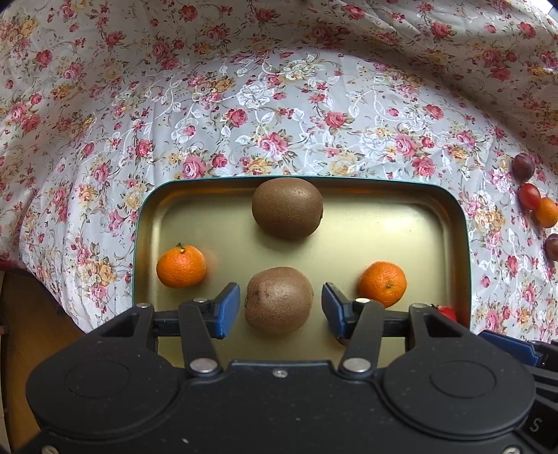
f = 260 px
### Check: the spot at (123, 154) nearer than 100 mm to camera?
no

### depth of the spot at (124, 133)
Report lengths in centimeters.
Approximately 27.7 cm.

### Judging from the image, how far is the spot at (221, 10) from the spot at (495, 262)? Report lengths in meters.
0.482 m

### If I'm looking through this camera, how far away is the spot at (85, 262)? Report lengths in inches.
The depth is 9.6 in.

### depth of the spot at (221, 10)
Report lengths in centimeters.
26.5 cm, roughly.

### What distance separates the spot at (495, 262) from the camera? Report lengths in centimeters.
Estimated at 22.6 cm.

